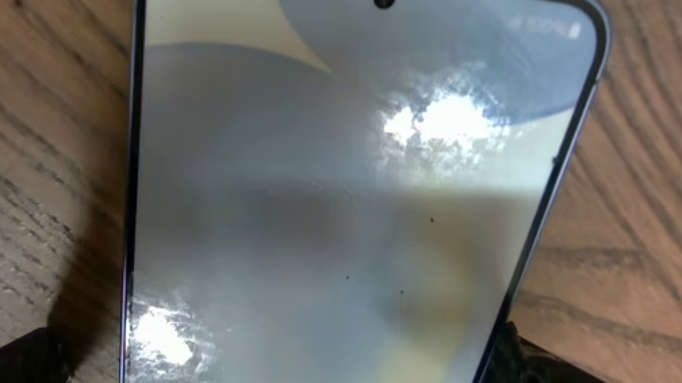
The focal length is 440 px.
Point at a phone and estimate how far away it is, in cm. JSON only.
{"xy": [364, 87], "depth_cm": 7.9}
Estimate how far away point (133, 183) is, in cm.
8.6
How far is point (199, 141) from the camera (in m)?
0.082
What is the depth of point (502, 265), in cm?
9.3
